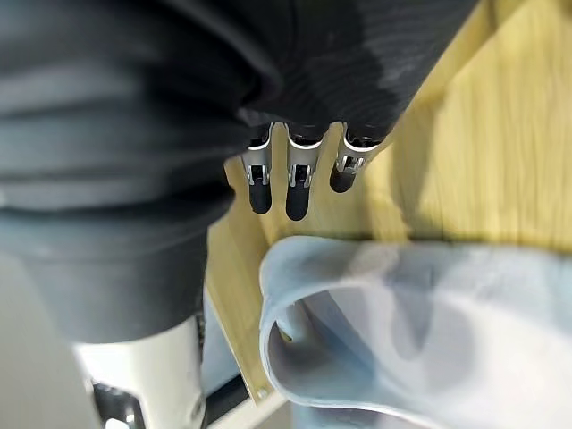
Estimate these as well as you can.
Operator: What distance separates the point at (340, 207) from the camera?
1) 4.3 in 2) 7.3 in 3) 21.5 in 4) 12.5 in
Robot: 2)
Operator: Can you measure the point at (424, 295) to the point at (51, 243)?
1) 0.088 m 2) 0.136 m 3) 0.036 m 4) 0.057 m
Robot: 2)
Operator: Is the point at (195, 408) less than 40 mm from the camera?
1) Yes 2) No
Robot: 2)
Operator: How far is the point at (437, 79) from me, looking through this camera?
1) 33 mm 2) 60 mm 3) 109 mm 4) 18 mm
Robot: 3)
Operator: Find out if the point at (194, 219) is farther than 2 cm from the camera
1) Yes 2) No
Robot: 1)
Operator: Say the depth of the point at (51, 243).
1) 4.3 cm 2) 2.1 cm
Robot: 1)
